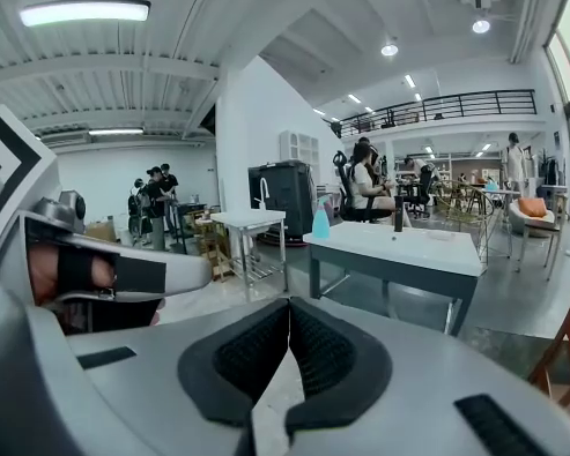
Seen from the camera, the spot at pixel [378, 84] lies at a depth of 4.83 m.
Between the spot at pixel [169, 101] and the spot at pixel [412, 67], the one that lies farther from the camera is the spot at pixel [412, 67].
The spot at pixel [348, 296] lies at roughly 0.88 m from the camera.
For the spot at pixel [186, 281] versus the spot at pixel [276, 192], closer to the camera is the spot at pixel [186, 281].
Along the camera's viewing axis, the spot at pixel [356, 224] is 1.00 m out.
Going straight from the spot at pixel [348, 296] to the spot at pixel [169, 101] covers 4.05 m.
